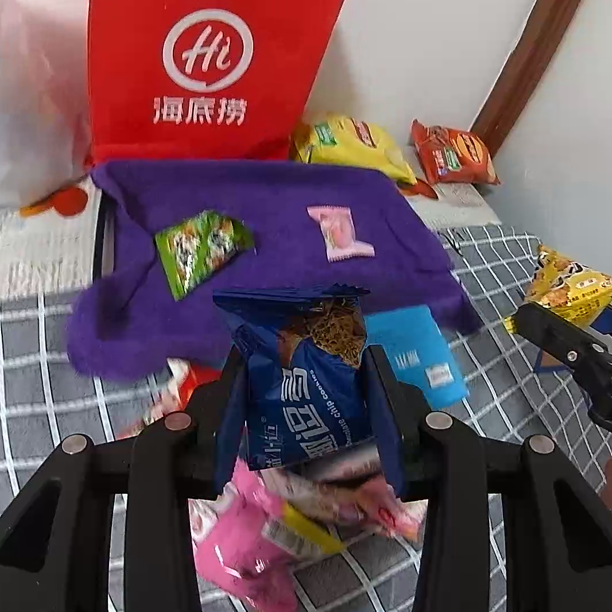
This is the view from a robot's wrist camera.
Q: If someone at the camera is told to take the leftmost of the two, which do they pick, the pink packet at pixel column 339, row 233 or the green packet at pixel column 202, row 250?
A: the green packet
Q: Would cropping away the left half of this picture keep the green packet at pixel column 202, row 250 in view?
A: no
Q: After a quarter turn clockwise of the image, which of the blue cookie packet at pixel column 307, row 405 or the pink packet at pixel column 339, row 233 lies closer to the right edge?
A: the pink packet
Q: Would `dist(the blue cookie packet at pixel column 307, row 405) < dist(the pink packet at pixel column 339, row 233)` evaluate to true, with dist measured from the camera?
A: yes
Q: Scanning the photo bottom row first and moving up, which gets encountered earlier, the blue cookie packet at pixel column 307, row 405 or the pink packet at pixel column 339, row 233?
A: the blue cookie packet
